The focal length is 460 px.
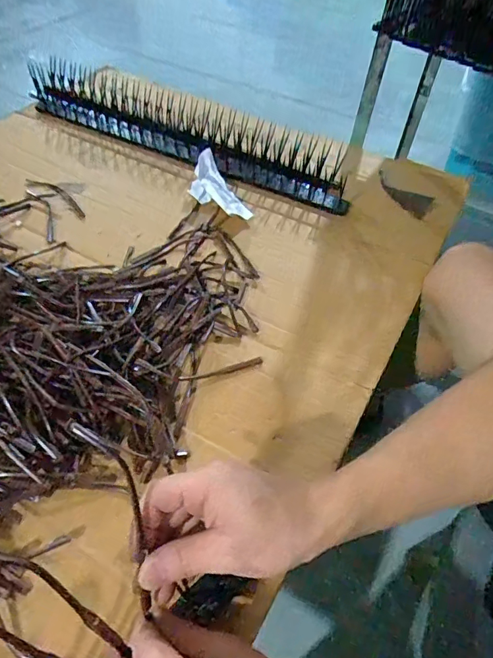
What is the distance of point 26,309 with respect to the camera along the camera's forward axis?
49.3cm

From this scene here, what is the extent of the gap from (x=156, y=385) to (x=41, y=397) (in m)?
0.10

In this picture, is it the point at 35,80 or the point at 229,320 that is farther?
the point at 35,80

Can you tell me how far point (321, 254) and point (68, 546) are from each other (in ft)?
1.52

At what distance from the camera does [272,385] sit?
0.48 metres

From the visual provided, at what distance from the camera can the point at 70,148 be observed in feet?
2.54

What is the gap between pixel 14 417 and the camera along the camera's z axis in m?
0.40

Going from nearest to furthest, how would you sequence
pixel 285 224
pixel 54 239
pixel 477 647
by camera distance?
pixel 477 647, pixel 54 239, pixel 285 224

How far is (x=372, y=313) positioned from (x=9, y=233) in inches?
19.03

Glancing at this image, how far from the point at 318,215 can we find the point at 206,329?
0.29 m

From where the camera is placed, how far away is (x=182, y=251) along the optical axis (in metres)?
0.60

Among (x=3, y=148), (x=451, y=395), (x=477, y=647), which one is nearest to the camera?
(x=451, y=395)

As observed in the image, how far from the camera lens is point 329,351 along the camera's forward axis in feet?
1.73

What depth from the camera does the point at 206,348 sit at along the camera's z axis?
0.50 metres

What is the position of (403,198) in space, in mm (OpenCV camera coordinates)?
(247, -206, 719)

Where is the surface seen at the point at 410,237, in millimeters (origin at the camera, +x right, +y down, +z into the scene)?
(244, -136, 676)

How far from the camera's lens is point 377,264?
639 mm

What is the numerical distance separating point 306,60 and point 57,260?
648 millimetres

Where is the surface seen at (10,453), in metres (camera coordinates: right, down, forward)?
(-0.200, 0.105, 0.386)

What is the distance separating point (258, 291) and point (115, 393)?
224 mm

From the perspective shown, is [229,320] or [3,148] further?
[3,148]

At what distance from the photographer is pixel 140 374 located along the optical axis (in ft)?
1.48

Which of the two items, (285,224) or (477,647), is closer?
(477,647)
